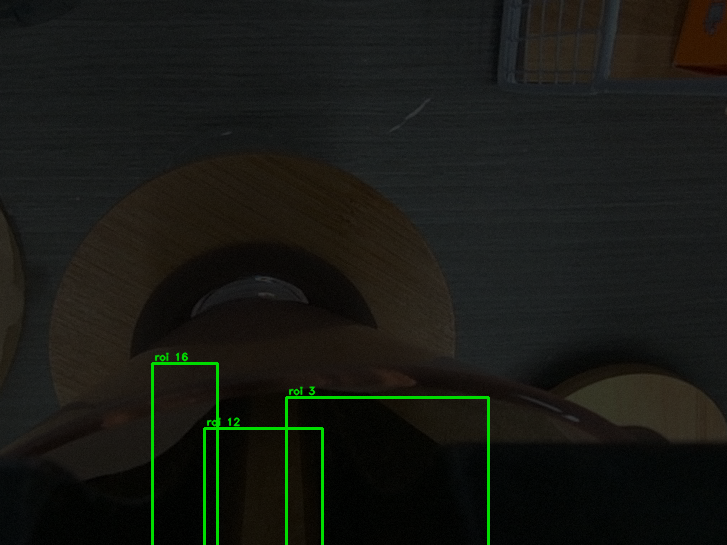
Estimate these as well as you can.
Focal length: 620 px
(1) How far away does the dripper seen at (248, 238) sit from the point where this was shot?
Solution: approx. 14.1 centimeters
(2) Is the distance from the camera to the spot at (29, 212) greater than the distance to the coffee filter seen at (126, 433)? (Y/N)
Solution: Y
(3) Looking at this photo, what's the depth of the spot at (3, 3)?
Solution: approx. 20.7 centimeters
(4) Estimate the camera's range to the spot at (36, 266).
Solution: approx. 27.3 centimeters
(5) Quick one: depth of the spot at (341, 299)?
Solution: approx. 14.8 centimeters
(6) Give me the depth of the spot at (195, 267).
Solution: approx. 14.0 centimeters
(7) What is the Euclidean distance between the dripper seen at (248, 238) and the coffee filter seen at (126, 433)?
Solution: approx. 6.7 centimeters
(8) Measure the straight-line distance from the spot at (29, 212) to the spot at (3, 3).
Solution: approx. 9.4 centimeters
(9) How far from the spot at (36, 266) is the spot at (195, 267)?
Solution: approx. 17.5 centimeters
